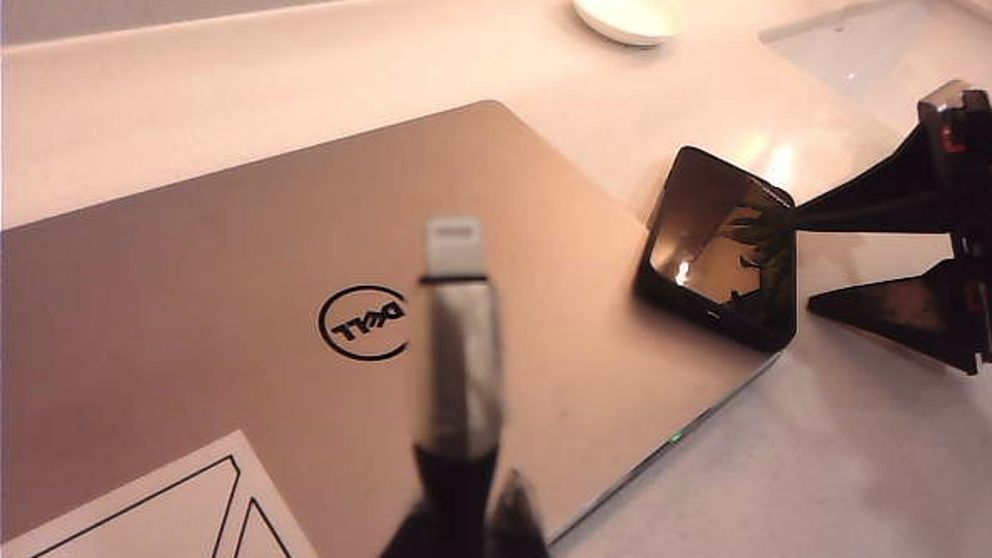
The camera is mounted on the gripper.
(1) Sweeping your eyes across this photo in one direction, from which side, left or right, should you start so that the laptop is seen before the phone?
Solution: left
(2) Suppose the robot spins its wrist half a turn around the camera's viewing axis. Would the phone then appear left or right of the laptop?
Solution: left
